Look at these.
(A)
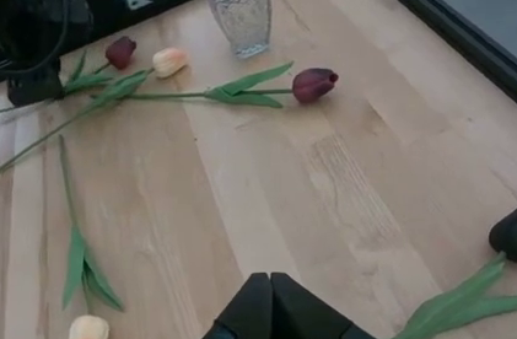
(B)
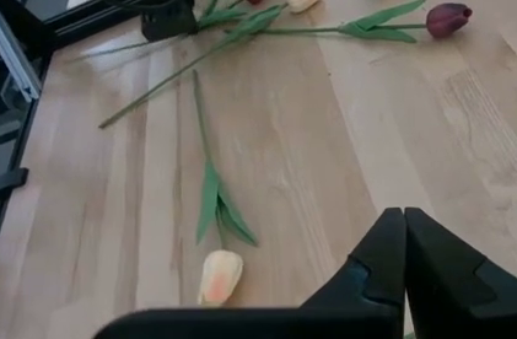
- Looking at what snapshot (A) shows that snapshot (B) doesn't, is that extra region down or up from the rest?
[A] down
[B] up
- B
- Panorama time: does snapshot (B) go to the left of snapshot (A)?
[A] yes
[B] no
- A
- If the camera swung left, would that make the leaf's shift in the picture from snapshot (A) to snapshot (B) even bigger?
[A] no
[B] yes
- B
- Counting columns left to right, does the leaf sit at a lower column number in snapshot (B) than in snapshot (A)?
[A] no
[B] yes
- A
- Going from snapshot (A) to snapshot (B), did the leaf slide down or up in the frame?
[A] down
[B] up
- B
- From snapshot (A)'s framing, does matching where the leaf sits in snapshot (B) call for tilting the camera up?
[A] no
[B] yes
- A
